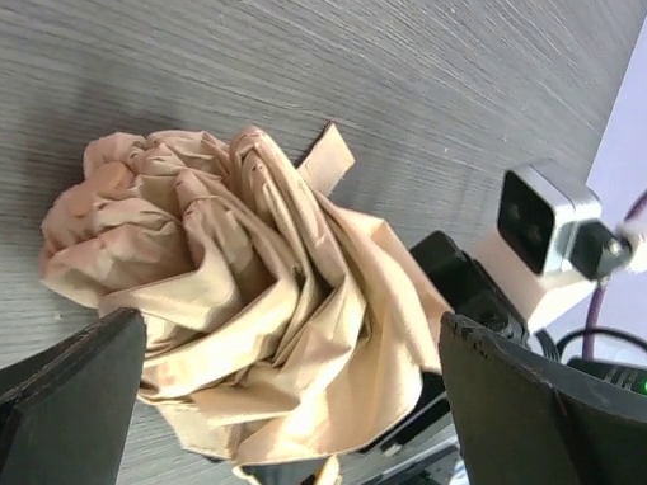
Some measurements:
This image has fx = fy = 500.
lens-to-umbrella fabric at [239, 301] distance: 15.4 cm
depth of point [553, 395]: 8.4 cm
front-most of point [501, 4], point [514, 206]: point [514, 206]
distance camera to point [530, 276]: 23.6 cm
